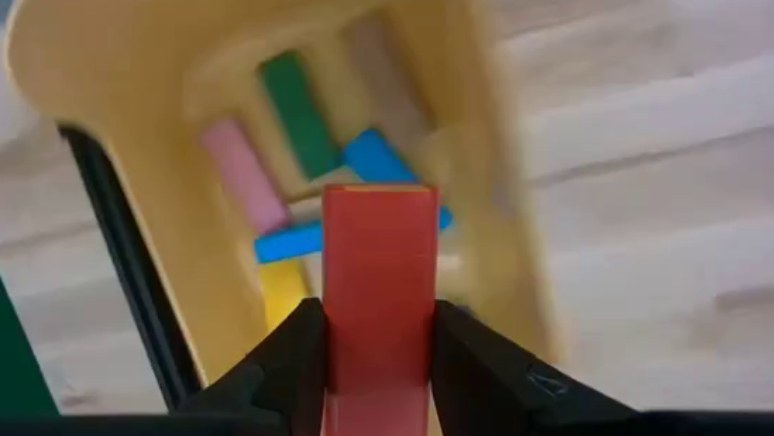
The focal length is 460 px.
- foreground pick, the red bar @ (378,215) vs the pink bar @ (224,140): the red bar
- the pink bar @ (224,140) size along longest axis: 7.8cm
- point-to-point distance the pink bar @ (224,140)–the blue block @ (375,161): 9.8cm
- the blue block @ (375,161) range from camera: 27.0cm
